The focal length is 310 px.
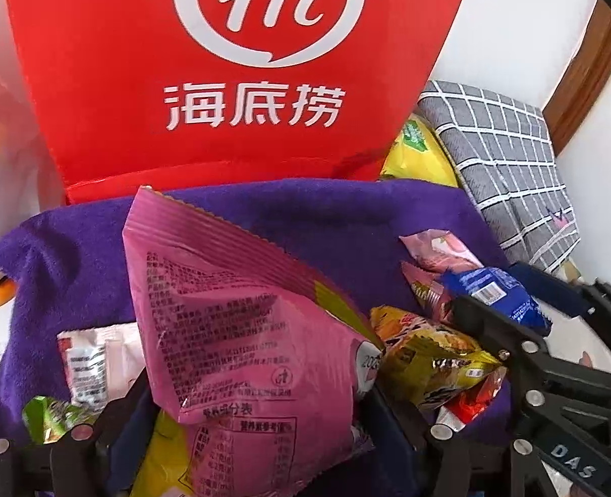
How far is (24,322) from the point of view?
10.1 centimetres

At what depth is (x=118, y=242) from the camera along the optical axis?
159mm

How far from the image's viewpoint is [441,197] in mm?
245

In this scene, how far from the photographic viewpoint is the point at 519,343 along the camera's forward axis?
0.348 ft

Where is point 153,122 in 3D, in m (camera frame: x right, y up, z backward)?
(-0.073, 0.066, -0.135)

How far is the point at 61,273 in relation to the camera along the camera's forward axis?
132 millimetres

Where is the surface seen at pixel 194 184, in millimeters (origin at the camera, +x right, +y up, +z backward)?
(-65, 40, -176)

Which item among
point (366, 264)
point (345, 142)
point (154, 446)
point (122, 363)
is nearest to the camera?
point (154, 446)

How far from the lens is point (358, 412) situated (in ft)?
0.31

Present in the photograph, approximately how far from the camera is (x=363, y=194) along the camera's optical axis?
219 millimetres

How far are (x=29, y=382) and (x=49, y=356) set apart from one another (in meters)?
0.02

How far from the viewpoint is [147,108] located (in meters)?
0.13

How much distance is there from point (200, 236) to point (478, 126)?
1.087 feet

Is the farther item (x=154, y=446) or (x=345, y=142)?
(x=345, y=142)

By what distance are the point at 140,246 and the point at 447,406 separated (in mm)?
168

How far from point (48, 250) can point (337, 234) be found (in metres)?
0.19

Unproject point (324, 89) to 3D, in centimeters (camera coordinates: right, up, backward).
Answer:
(1.3, 8.6, -15.3)

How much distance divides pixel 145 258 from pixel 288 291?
44 millimetres

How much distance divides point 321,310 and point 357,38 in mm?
134

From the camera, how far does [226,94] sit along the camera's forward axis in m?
0.14

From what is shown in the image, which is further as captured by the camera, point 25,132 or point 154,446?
point 25,132

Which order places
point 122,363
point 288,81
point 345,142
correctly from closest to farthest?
point 122,363
point 288,81
point 345,142

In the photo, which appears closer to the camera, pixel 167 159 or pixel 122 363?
pixel 122 363
